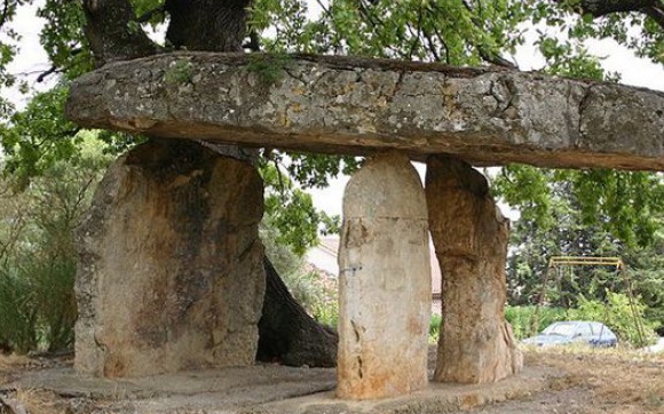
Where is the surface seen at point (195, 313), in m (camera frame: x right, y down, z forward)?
(-1.33, 1.04, 9.21)

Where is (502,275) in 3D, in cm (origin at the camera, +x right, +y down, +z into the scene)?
(154, 62, 849)

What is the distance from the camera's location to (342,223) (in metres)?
7.35

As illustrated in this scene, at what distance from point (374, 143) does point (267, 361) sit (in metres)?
4.41

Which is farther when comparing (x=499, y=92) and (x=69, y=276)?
(x=69, y=276)

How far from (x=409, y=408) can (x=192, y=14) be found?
5.95 m

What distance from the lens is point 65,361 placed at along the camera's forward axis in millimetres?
10412

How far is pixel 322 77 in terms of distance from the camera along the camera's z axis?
22.6 feet

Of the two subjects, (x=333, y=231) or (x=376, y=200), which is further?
(x=333, y=231)

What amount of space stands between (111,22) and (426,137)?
16.2ft

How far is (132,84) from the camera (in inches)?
289

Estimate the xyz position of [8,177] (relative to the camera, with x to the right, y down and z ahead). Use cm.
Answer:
(-500, -45, 1469)

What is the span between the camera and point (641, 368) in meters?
10.0

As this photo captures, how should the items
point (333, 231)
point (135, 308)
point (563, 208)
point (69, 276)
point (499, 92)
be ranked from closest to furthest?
point (499, 92) < point (135, 308) < point (69, 276) < point (333, 231) < point (563, 208)

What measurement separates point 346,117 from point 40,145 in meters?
7.13

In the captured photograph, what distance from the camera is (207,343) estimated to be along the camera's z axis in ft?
30.7

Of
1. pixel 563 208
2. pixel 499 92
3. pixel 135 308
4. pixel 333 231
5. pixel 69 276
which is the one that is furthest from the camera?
pixel 563 208

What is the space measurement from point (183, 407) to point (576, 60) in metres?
6.37

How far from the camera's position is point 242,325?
9.71 m

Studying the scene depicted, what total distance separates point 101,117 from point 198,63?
2.98 ft

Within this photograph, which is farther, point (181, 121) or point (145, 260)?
point (145, 260)

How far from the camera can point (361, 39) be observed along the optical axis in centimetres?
1014

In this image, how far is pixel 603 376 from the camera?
9.19 meters
